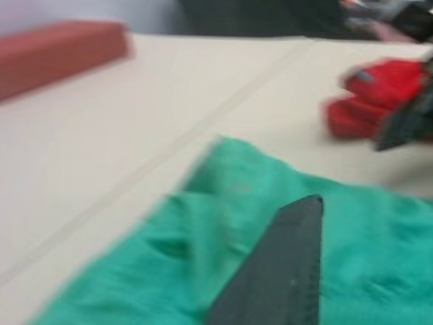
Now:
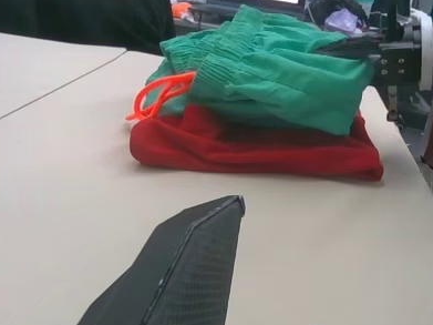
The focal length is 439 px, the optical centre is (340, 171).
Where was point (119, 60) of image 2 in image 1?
[300, 48]
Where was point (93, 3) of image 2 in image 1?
[278, 0]
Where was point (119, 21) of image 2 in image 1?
[299, 13]
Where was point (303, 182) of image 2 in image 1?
out of view
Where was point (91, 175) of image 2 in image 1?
[290, 149]
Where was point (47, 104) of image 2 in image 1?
[251, 92]
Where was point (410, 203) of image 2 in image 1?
out of view
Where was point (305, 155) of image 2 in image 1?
out of view
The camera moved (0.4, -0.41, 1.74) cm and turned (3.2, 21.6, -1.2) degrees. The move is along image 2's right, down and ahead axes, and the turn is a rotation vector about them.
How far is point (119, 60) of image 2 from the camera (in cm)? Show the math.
Same point in image 1: (300, 48)
Lens distortion: small
Corrected for the turn = (300, 48) rotated by (-3.2, -21.6, 1.2) degrees = (123, 59)
Shift in x = 123 - 119 = 4 px, too small to triangulate
Estimated depth: about 71.8 cm
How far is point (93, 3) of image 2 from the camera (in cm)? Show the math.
Same point in image 1: (278, 0)
Lens distortion: small
Corrected for the turn = (278, 0) rotated by (-3.2, -21.6, 1.2) degrees = (98, 4)
Shift in x = 98 - 93 = 5 px, too small to triangulate
Estimated depth: about 88.1 cm
